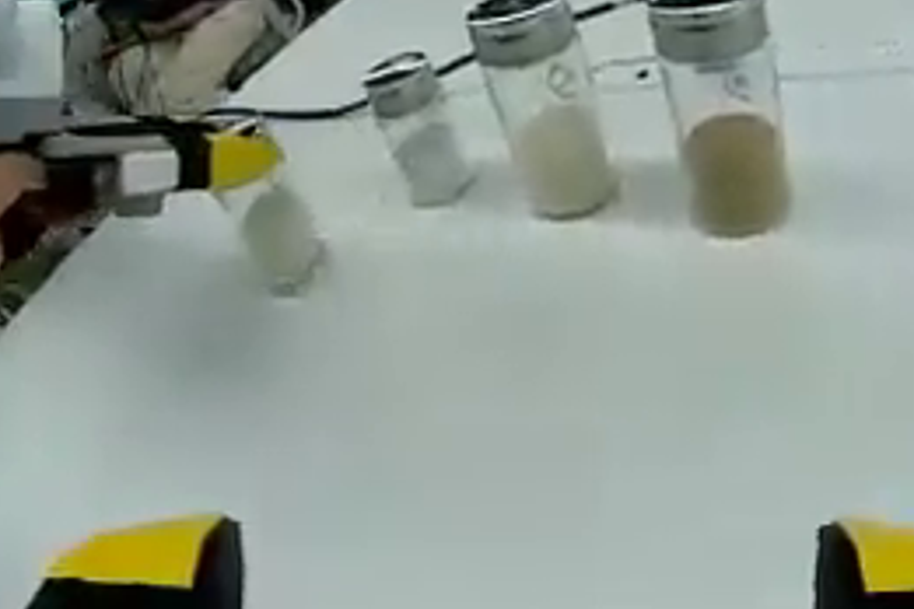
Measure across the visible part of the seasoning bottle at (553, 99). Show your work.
Physical size ≈ 5.1 cm
Opposite edges: (499, 118), (592, 87)
Size in pixels = sqrt((592 - 499)^2 + (118 - 87)^2) = 98 px
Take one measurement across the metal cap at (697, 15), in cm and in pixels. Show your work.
Physical size ≈ 5.1 cm
Opposite edges: (649, 15), (765, 15)
Size in pixels = 765 - 649 = 116 px
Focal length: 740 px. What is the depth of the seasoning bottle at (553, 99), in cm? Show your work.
Distance = focal length * physical size / size in pixels = 740 * 5.1 / 98 = 38.5 cm
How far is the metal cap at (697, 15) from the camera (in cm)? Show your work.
Distance = focal length * physical size / size in pixels = 740 * 5.1 / 116 = 32.5 cm
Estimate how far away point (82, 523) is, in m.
0.317
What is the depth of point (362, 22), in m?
0.846
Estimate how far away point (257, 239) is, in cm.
40.7
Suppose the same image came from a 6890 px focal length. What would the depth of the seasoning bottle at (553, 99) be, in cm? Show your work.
Distance = focal length * physical size / size in pixels = 6890 * 5.1 / 98 = 358.6 cm
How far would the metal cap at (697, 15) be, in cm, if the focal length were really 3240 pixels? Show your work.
Distance = focal length * physical size / size in pixels = 3240 * 5.1 / 116 = 142.4 cm
